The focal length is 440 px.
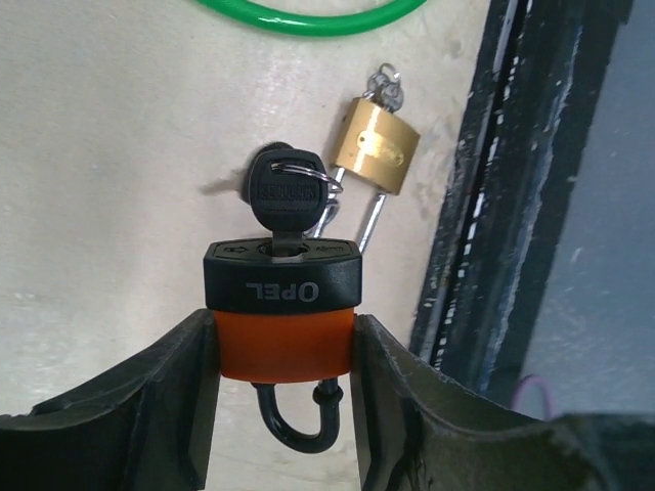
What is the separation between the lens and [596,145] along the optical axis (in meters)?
0.42

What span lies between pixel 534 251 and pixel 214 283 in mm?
348

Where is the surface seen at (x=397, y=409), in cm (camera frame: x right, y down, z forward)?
(1.2, 2.7, 7.4)

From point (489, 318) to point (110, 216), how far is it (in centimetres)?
31.2

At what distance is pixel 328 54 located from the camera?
10.73 inches

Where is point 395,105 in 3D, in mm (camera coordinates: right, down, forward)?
(45, -93, 296)

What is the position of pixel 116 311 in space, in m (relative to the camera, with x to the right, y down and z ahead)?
(-0.116, 0.036, 0.236)

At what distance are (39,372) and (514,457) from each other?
25.1 centimetres

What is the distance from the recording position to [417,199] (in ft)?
1.08

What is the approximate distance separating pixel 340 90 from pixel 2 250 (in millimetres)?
208

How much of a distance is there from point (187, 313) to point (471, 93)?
0.852 ft

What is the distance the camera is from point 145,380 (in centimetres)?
8.3

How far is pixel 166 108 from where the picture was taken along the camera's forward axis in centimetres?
23.1

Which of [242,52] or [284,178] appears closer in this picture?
[284,178]

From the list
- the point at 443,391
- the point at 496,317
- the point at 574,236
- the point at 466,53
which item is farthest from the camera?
the point at 574,236

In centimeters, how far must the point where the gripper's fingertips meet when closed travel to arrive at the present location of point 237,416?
16.9

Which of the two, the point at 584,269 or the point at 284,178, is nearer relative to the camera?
the point at 284,178

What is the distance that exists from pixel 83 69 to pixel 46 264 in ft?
0.32

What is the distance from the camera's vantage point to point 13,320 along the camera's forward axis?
212 mm

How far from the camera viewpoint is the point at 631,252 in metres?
0.48

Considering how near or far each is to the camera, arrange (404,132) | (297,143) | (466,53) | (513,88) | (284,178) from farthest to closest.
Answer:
(513,88) → (466,53) → (404,132) → (297,143) → (284,178)

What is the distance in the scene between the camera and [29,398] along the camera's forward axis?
0.22 metres

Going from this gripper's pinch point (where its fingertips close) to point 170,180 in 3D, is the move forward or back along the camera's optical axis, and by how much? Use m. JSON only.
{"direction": "forward", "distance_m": 0.090}

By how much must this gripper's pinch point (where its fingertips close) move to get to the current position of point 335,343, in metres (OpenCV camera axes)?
(0.015, 0.003, -0.020)

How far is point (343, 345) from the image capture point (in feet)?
0.42

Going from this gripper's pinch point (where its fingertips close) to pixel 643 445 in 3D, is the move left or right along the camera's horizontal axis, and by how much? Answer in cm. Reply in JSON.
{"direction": "right", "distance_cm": 3.7}
